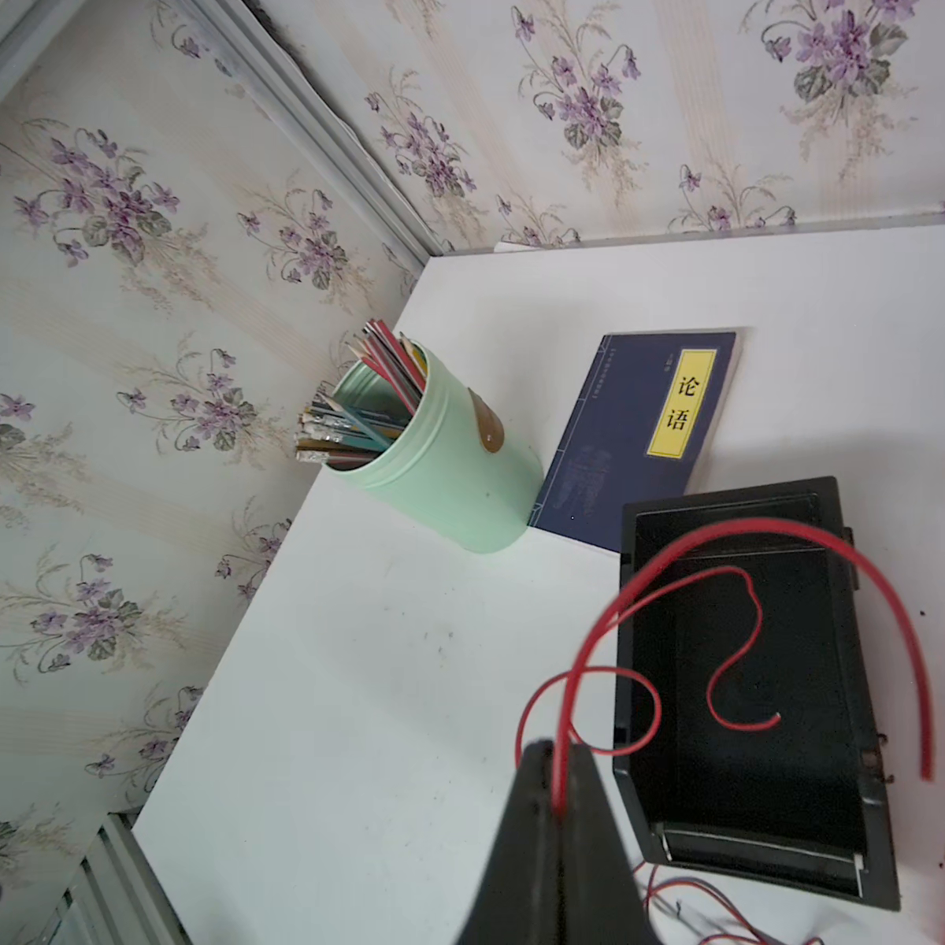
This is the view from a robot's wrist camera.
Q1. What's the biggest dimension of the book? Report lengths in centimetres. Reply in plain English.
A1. I'd say 18.4 cm.

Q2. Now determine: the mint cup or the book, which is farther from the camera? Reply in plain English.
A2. The book.

